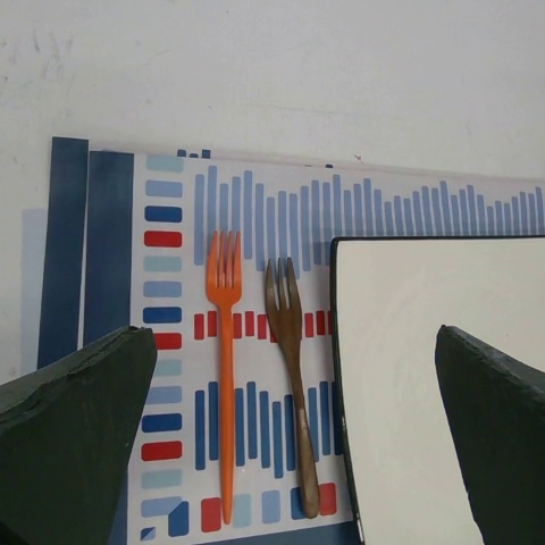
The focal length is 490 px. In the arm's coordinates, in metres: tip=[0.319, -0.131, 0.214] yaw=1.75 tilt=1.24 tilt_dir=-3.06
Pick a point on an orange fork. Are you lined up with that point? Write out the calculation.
Orange fork: pixel (224, 362)
Spot straight below the gripper: (213, 398)
Offset right in the image ≈ 0.004 m
Offset up in the image ≈ 0.022 m
Image right, in the arm's axes = (cos(yaw), sin(yaw)) = (cos(1.75), sin(1.75)) = (-0.178, 0.984)
Image up, in the arm's axes = (-sin(yaw), cos(yaw)) = (-0.984, -0.178)
Move = offset right × image right + offset up × image up = 0.004 × (-0.178, 0.984) + 0.022 × (-0.984, -0.178) = (-0.022, 0.000) m
New position = tip + move = (0.319, -0.131) + (-0.022, 0.000) = (0.297, -0.131) m
Length of the move = √((-0.022)² + 0.000²) = 0.022 m
Lined up (within 0.02 m)? 0.022 ≥ 0.02, so no
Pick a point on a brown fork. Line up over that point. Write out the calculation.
Brown fork: pixel (296, 376)
Spot straight below the gripper: (213, 398)
Offset right in the image ≈ 0.053 m
Offset up in the image ≈ 0.016 m
Image right, in the arm's axes = (cos(yaw), sin(yaw)) = (cos(1.75), sin(1.75)) = (-0.178, 0.984)
Image up, in the arm's axes = (-sin(yaw), cos(yaw)) = (-0.984, -0.178)
Move = offset right × image right + offset up × image up = 0.053 × (-0.178, 0.984) + 0.016 × (-0.984, -0.178) = (-0.025, 0.049) m
New position = tip + move = (0.319, -0.131) + (-0.025, 0.049) = (0.294, -0.082) m
Length of the move = √((-0.025)² + 0.049²) = 0.055 m
Lined up to begin with (within 0.02 m)? 0.055 ≥ 0.02, so no
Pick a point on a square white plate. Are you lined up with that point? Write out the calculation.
Square white plate: pixel (458, 284)
Spot straight below the gripper: (213, 398)
Offset right in the image ≈ 0.172 m
Offset up in the image ≈ 0.087 m
Image right, in the arm's axes = (cos(yaw), sin(yaw)) = (cos(1.75), sin(1.75)) = (-0.178, 0.984)
Image up, in the arm's axes = (-sin(yaw), cos(yaw)) = (-0.984, -0.178)
Move = offset right × image right + offset up × image up = 0.172 × (-0.178, 0.984) + 0.087 × (-0.984, -0.178) = (-0.116, 0.154) m
New position = tip + move = (0.319, -0.131) + (-0.116, 0.154) = (0.203, 0.023) m
Length of the move = √((-0.116)² + 0.154²) = 0.193 m
Lined up (within 0.02 m)? 0.193 ≥ 0.02, so no
